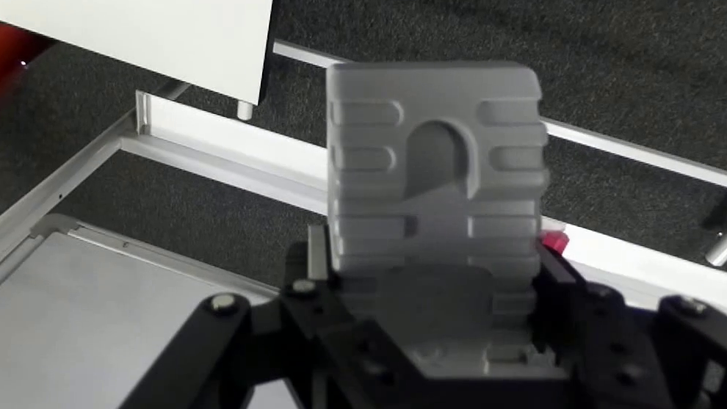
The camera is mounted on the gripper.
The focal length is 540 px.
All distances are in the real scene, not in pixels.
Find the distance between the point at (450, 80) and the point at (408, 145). Roughly 1.8 cm
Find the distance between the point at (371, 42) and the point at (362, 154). Roughly 136.1 cm
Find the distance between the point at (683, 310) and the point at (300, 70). Roughly 153.0 cm
